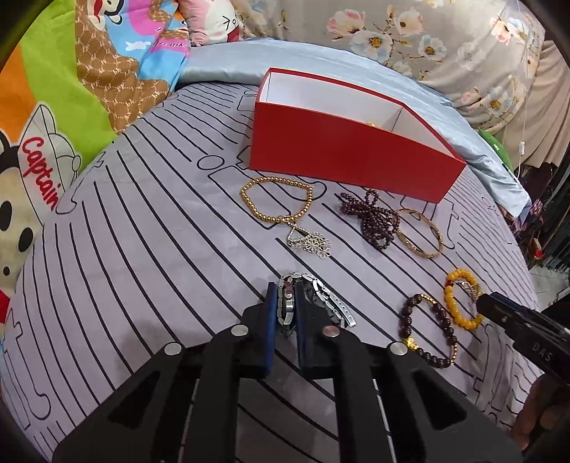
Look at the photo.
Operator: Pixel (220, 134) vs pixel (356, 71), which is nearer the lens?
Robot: pixel (220, 134)
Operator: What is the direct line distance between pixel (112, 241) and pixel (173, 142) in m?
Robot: 0.131
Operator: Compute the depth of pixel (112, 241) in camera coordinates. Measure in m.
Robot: 0.123
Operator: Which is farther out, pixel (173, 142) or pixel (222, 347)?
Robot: pixel (173, 142)
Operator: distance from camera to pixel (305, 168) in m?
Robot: 0.191
